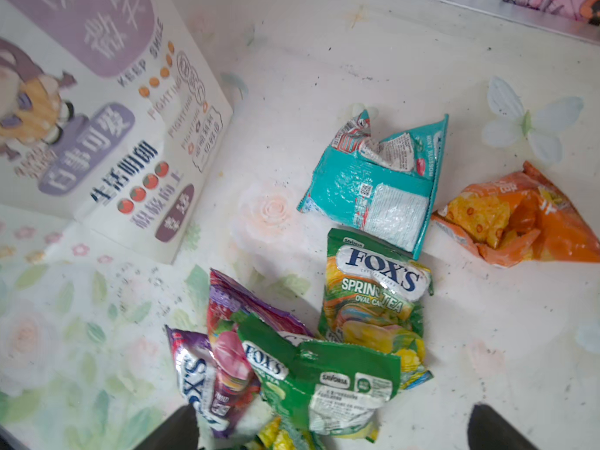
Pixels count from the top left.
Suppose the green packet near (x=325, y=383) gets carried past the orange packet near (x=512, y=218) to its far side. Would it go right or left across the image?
right
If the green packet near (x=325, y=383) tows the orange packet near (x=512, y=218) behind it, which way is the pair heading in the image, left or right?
left
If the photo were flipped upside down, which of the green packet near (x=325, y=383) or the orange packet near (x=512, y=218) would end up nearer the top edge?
the green packet
